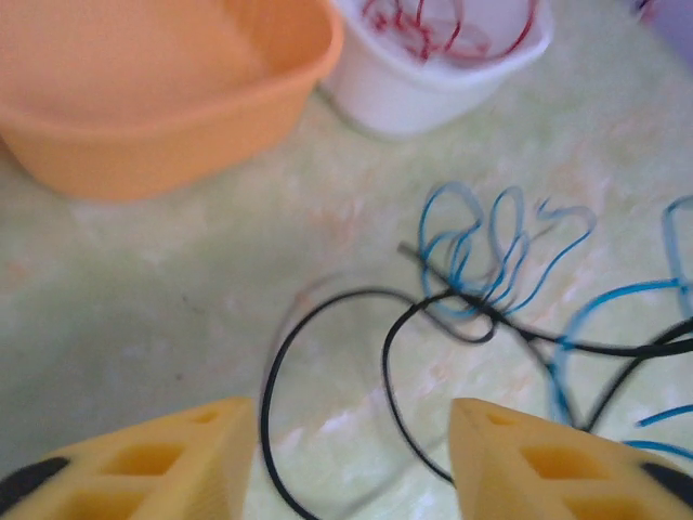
The white plastic tub at pixel x=397, y=98 stays where it is. Does the orange tub at pixel x=131, y=98 need to be moved left or right to reach it?
right

With a forward move of 8 centimetres, do the fingertips end up short of where they'd be level with the orange tub at pixel x=131, y=98? Reply YES or NO.
YES

Would a 30 centimetres advance along the gripper axis leave the fingertips short of the level of the white plastic tub at pixel x=397, y=98? Reply YES or NO.
NO

